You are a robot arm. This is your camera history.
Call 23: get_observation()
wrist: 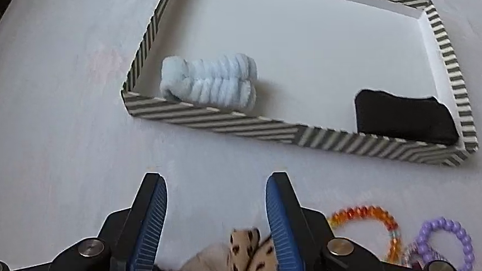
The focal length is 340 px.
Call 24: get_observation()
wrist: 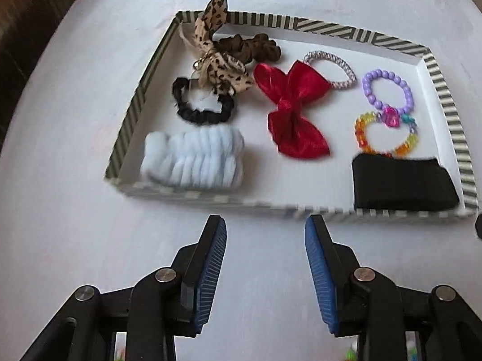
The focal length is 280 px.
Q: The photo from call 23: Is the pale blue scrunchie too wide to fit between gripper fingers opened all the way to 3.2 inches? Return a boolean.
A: False
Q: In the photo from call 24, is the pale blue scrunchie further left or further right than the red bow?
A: left
